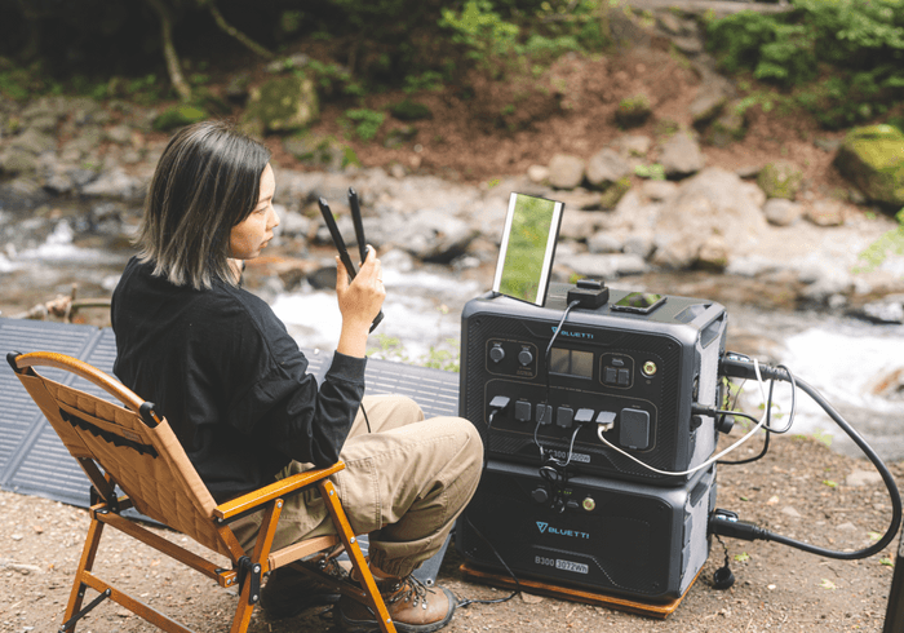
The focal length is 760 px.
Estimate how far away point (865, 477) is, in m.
3.562
